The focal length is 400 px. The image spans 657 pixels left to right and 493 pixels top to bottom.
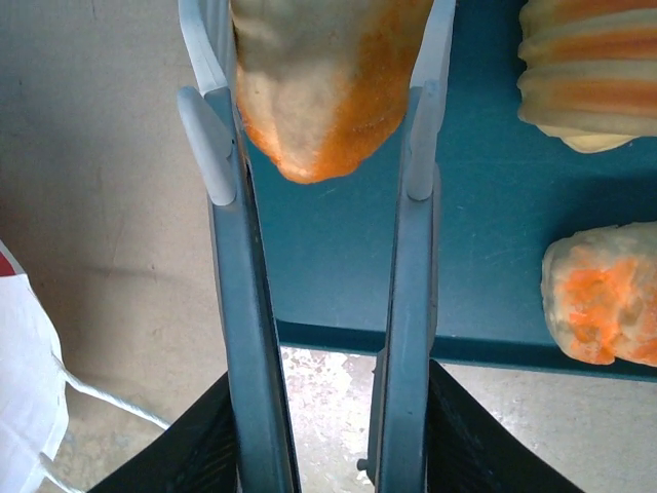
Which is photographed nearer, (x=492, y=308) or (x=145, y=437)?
(x=492, y=308)

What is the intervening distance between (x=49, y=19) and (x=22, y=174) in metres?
0.10

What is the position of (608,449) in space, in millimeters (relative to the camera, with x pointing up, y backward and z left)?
(-107, -208, -146)

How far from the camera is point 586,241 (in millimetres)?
162

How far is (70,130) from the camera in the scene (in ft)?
0.86

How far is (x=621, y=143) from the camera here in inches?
6.58

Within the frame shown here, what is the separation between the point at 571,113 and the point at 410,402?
0.14m

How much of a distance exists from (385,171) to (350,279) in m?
0.06

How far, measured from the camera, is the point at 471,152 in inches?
7.87

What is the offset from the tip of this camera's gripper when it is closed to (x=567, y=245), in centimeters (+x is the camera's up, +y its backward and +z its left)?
(3.2, -7.2, -9.9)

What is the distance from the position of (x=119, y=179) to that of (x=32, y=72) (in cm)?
9.4

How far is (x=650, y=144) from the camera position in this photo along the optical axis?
0.18 m

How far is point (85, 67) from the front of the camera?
0.25 m

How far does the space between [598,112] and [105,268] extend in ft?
0.95

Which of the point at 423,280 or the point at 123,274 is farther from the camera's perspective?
the point at 123,274

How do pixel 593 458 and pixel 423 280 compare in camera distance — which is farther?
pixel 593 458

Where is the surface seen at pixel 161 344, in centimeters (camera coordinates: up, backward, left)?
(-6.7, -26.7, 11.1)

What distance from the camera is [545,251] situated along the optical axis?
199 mm

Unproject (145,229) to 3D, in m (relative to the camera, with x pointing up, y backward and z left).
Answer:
(0.009, -0.258, 0.118)

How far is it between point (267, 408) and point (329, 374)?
17.6 centimetres

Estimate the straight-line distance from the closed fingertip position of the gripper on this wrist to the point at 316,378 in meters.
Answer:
0.16

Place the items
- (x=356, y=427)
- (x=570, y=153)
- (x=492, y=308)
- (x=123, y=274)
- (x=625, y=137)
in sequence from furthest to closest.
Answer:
(x=123, y=274) → (x=356, y=427) → (x=492, y=308) → (x=570, y=153) → (x=625, y=137)

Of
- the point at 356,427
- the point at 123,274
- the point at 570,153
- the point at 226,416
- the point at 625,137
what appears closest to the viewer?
the point at 226,416

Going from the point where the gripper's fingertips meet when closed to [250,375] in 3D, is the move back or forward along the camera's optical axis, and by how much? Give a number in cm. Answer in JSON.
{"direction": "back", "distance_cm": 2.2}

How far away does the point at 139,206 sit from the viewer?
25.7 cm

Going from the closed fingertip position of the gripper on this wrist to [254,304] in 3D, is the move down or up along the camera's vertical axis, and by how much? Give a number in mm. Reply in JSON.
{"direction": "up", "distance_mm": 21}

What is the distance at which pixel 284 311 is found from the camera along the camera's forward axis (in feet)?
0.78
